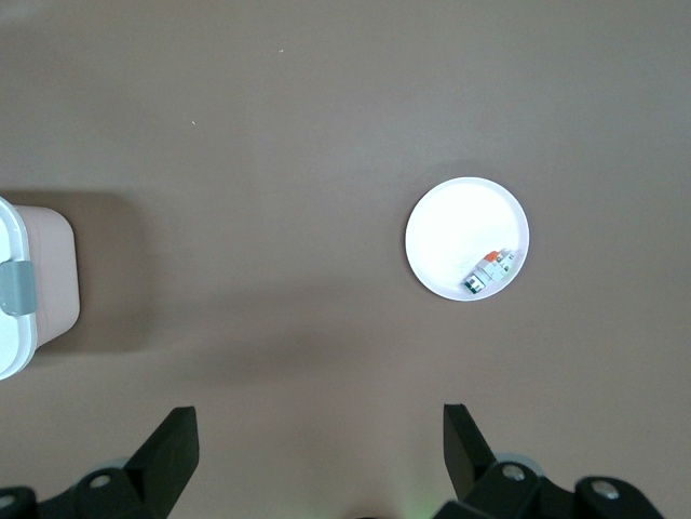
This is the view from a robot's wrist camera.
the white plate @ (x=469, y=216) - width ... 7.2 inches
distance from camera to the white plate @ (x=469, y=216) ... 24.7 inches
